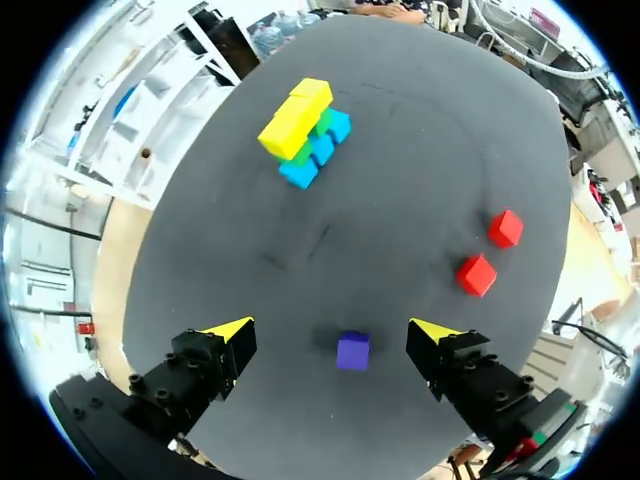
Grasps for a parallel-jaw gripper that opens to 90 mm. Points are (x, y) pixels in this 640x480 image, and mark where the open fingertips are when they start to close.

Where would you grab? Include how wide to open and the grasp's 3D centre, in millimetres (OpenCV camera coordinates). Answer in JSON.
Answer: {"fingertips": [[330, 344], [378, 349]], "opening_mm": 52, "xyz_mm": [26, 109, 203]}

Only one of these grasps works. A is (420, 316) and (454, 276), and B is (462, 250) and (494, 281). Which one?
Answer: B

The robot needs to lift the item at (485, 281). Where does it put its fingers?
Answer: [[454, 259], [488, 292]]

